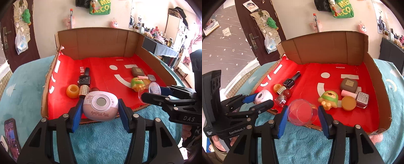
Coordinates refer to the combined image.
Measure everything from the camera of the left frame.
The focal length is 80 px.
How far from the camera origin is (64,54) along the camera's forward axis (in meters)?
0.28

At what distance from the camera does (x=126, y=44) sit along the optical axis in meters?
0.31

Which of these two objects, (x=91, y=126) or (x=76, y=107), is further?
(x=91, y=126)

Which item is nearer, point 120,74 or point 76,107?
point 76,107

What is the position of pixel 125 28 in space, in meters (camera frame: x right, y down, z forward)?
(0.491, -1.016, 1.213)

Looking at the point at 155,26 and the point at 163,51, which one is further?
the point at 155,26

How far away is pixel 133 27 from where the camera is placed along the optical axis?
122.5 centimetres

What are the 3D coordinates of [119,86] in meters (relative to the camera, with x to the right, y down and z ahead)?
(0.055, 0.017, 0.226)

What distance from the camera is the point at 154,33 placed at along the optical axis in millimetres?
1178

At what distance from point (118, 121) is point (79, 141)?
0.319ft

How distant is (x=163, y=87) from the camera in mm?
128

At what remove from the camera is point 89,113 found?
0.09 m

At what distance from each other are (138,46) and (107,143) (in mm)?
398

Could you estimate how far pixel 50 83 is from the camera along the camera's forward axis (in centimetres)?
15.4

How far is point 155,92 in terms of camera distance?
0.394 ft

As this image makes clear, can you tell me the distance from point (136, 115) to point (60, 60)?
267mm

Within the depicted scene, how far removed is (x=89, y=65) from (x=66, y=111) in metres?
0.19
